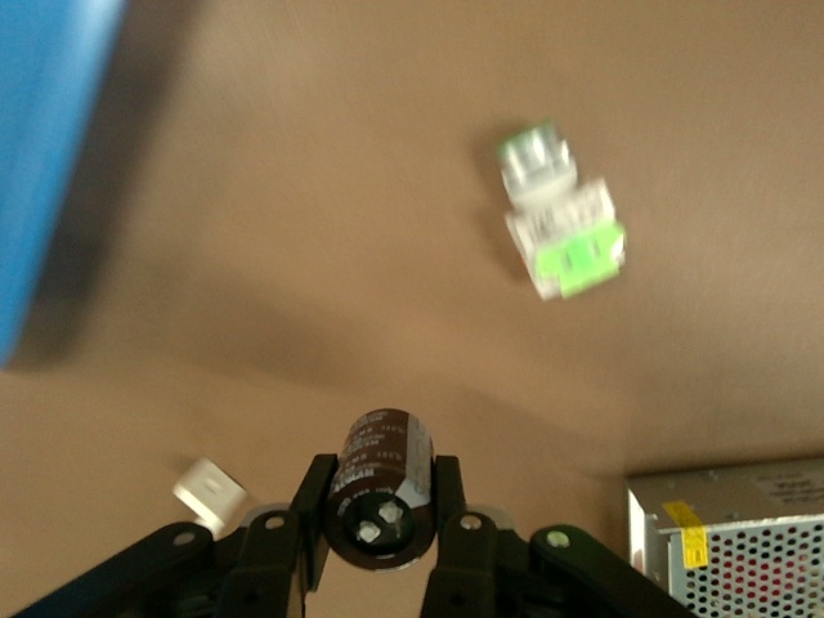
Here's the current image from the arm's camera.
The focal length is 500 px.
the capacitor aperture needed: 2.6cm
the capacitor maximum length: 4.9cm
